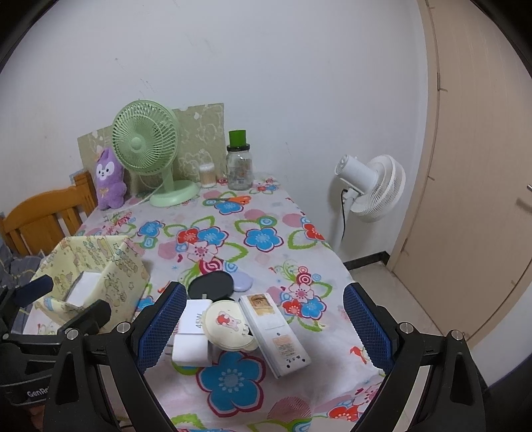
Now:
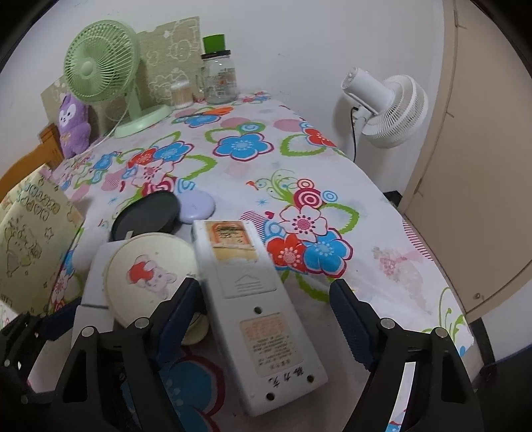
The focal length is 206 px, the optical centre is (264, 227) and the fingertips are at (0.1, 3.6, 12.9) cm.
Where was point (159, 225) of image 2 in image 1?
[223, 292]
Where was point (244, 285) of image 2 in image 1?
[271, 324]
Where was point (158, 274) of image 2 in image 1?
[231, 320]
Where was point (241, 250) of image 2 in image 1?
[266, 309]
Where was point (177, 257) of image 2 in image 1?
[240, 311]
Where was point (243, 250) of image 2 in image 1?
[267, 309]
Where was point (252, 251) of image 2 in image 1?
[272, 309]
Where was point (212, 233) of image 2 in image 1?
[251, 302]
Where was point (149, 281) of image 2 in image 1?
[228, 323]
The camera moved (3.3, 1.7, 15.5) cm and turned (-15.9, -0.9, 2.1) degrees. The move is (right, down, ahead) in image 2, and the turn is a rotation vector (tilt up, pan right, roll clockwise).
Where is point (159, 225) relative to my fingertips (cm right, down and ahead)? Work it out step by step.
In image 1: (223, 292)
Lens distortion: too large to triangulate
Depth by eye: about 15.1 cm
Right of the camera: about -8.5 cm
Down from the camera: about -0.1 cm
Offset = (right, down, depth) - fingertips = (-8.5, -0.1, 15.1) - (0.1, 3.6, 12.9) = (-8.6, -3.7, 2.2) cm
Between the fingers? no
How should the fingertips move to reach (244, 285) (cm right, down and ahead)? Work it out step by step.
In image 1: (271, 324)
Lens distortion: too large to triangulate
Depth by eye: about 10.8 cm
Right of the camera: about -1.1 cm
Down from the camera: about 3.2 cm
Offset = (right, down, depth) - fingertips = (-1.1, 3.2, 10.8) - (0.1, 3.6, 12.9) = (-1.2, -0.4, -2.1) cm
Between the fingers? maybe
